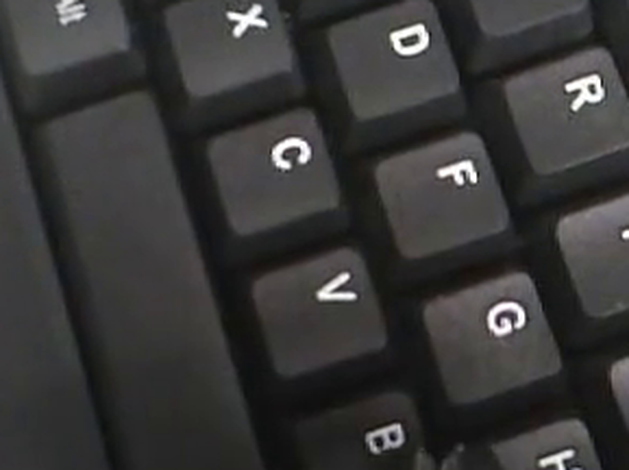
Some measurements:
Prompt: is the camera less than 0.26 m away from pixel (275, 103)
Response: yes

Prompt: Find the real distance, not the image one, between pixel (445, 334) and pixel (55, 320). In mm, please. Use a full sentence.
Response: distance from pixel (445, 334) to pixel (55, 320) is roughly 48 mm

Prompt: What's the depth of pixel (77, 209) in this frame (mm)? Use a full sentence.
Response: Along the camera's viewing axis, pixel (77, 209) is 138 mm out.

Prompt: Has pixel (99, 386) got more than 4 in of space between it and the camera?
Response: yes

